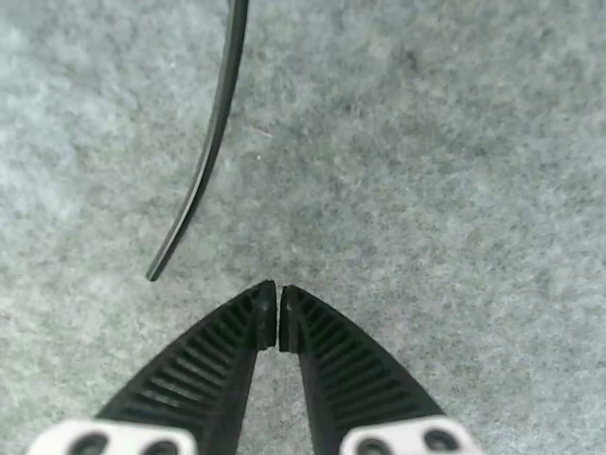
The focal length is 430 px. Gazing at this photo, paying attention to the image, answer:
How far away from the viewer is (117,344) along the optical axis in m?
0.135

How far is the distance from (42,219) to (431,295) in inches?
4.59

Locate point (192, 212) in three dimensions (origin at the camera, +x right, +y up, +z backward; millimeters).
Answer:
(-34, 4, -122)

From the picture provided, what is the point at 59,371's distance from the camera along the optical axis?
0.138 metres

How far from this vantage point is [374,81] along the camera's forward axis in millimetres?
113

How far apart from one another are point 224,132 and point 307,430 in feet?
0.332

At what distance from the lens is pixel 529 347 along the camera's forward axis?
5.50 inches

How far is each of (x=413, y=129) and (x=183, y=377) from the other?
0.084 m

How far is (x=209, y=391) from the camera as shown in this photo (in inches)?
3.40

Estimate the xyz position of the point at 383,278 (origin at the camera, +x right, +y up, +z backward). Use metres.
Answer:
(0.022, -0.015, -0.130)

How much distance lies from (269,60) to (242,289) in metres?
0.066

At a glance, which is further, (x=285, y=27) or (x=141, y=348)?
(x=141, y=348)

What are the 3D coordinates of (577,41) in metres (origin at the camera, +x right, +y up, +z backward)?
(0.069, 0.049, -0.111)

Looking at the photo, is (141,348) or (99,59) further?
(141,348)

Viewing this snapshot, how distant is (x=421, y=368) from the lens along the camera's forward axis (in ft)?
0.462

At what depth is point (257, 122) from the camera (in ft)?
0.377

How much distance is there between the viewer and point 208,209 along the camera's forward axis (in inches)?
4.80

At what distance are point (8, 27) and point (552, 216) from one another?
155 mm

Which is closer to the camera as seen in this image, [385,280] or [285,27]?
[285,27]

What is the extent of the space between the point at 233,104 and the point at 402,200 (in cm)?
5.4

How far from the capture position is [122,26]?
107mm
